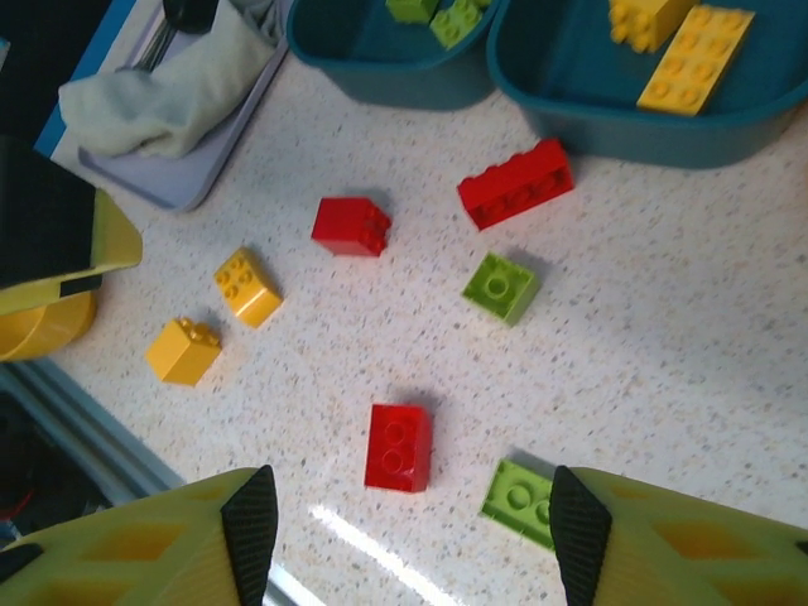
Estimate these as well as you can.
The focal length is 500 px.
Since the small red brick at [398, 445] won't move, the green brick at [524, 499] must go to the left in the image to meet it.
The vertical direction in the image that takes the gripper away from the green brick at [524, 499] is up.
